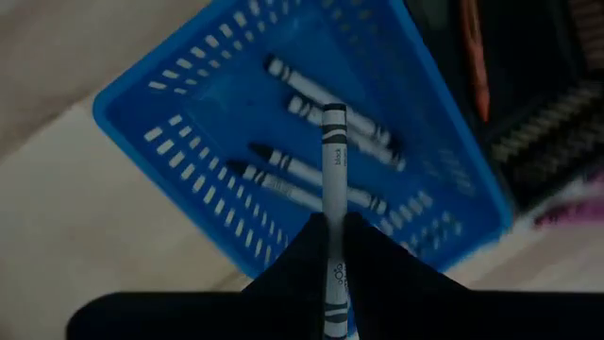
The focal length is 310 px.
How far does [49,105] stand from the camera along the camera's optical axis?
151 mm

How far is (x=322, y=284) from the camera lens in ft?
0.235

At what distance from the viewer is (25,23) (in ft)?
0.456

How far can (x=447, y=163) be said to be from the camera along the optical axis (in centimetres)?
15.0

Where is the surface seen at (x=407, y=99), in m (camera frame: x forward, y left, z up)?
(0.142, -0.047, 0.033)

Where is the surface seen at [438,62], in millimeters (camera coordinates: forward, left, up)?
(171, -75, 61)

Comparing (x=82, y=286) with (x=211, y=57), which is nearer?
(x=211, y=57)

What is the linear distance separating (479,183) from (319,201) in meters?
0.082

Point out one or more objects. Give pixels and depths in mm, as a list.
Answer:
- blue basket [190, 124]: 158 mm
- grey crayon [335, 152]: 102 mm

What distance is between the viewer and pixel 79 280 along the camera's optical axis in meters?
0.183

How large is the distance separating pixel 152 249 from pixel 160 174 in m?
0.089

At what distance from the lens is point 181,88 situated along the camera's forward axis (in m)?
0.143

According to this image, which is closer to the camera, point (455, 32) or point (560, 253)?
point (455, 32)

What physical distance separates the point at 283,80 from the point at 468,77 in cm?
10.7

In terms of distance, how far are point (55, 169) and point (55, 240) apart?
0.043 metres

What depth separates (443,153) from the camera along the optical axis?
147mm

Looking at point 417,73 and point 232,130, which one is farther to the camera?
point 232,130

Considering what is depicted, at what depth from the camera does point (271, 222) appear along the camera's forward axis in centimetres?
17.9
